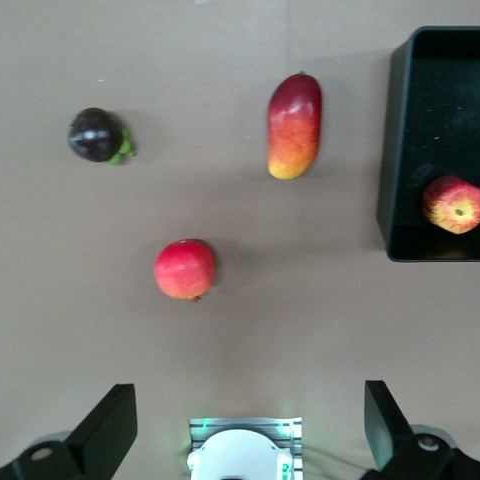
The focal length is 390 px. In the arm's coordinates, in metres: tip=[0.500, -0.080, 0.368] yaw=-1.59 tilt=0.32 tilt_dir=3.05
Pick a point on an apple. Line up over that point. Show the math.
Apple: pixel (455, 204)
Where the gripper would land: (275, 179)
Offset right in the image ~ 0.214 m
Offset up in the image ~ -0.017 m
Image right, in the arm's axes = (cos(yaw), sin(yaw)) = (cos(-1.59), sin(-1.59)) = (-0.019, -1.000)
Image up, in the arm's axes = (-sin(yaw), cos(yaw)) = (1.000, -0.019)
Move = offset right * image right + offset up * image up = 0.214 * (-0.019, -1.000) + (-0.017) * (1.000, -0.019) = (-0.021, -0.214) m
Goal = tip + move = (0.500, -0.080) + (-0.021, -0.214) = (0.479, -0.294) m
Length of the move = sqrt((-0.021)**2 + (-0.214)**2) = 0.215 m
Already lined up (within 0.02 m)? 0.215 >= 0.02, so no
